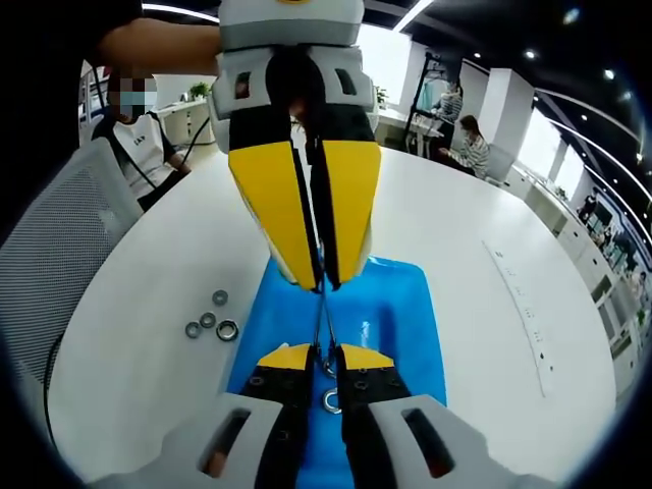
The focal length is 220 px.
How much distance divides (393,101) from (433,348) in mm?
4394

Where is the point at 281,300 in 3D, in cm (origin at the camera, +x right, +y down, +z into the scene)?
(-4.0, 4.4, 18.1)

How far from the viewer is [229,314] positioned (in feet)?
0.551

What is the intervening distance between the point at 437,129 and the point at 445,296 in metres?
2.250

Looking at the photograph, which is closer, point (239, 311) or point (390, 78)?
point (239, 311)

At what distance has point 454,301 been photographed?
0.699 feet

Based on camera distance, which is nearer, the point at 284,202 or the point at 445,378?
the point at 284,202

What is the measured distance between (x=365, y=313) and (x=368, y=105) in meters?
0.164

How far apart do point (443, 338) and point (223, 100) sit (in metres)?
0.243

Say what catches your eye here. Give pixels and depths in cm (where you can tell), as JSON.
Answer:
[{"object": "blue container", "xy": [397, 306], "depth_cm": 18.3}, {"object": "person", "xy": [138, 144]}, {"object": "small ring", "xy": [331, 400]}]

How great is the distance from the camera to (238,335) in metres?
0.156

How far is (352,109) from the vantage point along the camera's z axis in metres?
0.073

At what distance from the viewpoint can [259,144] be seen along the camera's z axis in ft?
0.203

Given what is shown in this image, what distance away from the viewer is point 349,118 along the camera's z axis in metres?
0.072

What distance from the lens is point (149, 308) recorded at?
149 mm

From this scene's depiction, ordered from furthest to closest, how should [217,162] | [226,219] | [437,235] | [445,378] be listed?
1. [217,162]
2. [437,235]
3. [226,219]
4. [445,378]

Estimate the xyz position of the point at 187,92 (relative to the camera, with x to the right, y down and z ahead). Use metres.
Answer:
(-2.358, -2.658, 2.324)

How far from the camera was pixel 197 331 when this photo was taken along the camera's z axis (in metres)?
0.148
